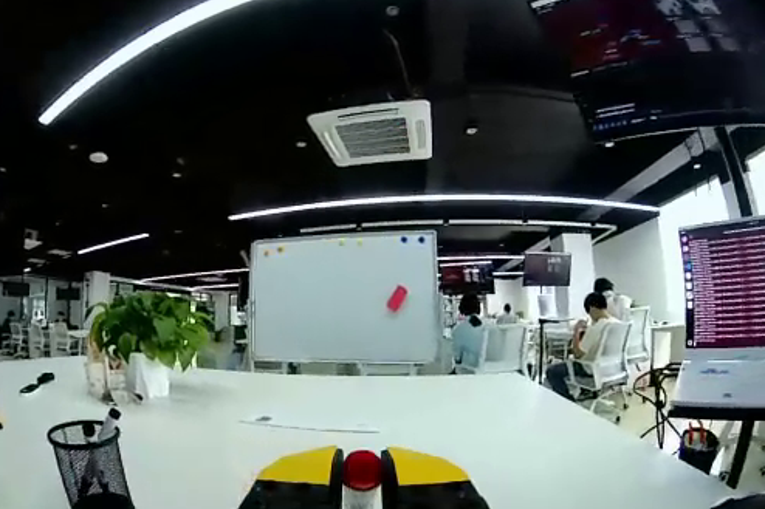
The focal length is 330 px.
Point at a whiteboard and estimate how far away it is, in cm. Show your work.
Pixel: (319, 288)
Edge pixels: (250, 297), (437, 297)
Apparent span = 437 − 250 = 187 px
Actual span ≈ 90.1 cm
Distance = focal length × actual span / apparent span = 330 × 90.1 / 187 = 159.0 cm
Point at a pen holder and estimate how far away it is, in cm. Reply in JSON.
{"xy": [93, 474], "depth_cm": 20.6}
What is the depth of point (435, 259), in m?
1.414
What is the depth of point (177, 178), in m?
3.295
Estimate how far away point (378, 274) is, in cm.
146.3
